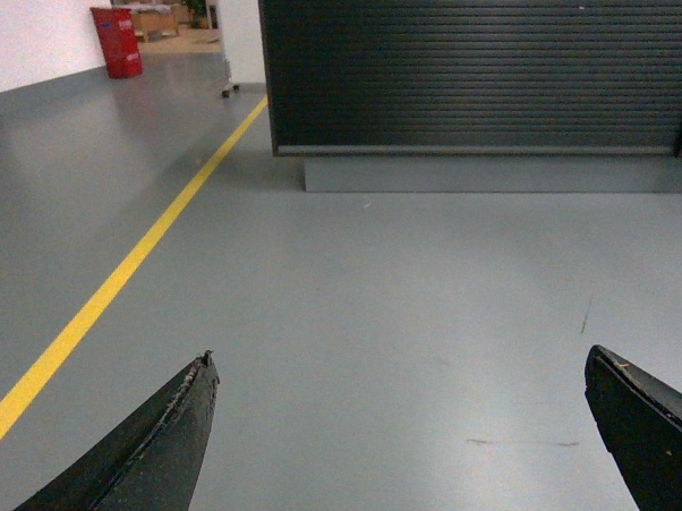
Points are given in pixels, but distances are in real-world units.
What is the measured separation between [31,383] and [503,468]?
0.870 metres

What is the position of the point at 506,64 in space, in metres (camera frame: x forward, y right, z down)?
(1.319, 0.485, -0.562)

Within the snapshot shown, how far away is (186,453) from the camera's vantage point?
0.087 metres

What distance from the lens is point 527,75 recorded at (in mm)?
1330

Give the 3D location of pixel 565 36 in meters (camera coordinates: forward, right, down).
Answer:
(1.279, 0.641, -0.626)

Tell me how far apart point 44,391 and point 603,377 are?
1011 millimetres

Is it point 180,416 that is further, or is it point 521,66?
point 521,66

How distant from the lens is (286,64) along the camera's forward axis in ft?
4.433

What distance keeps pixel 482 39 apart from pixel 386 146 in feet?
1.332

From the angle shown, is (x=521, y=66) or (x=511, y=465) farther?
(x=521, y=66)

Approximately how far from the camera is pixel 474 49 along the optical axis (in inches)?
51.34

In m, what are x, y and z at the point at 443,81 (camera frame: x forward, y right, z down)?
(1.348, 0.305, -0.519)

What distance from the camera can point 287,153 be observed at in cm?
147.9

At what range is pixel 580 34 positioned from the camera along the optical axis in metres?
1.274

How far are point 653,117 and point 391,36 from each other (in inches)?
33.49

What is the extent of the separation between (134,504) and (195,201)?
161.1 centimetres

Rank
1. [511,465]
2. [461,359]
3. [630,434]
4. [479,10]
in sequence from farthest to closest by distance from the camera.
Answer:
[479,10]
[461,359]
[511,465]
[630,434]

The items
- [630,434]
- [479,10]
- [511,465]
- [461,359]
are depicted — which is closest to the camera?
[630,434]

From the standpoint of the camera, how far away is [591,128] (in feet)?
4.579

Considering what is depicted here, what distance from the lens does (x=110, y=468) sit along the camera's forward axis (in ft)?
0.227

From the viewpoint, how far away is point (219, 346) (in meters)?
0.952

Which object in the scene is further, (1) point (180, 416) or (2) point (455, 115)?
(2) point (455, 115)
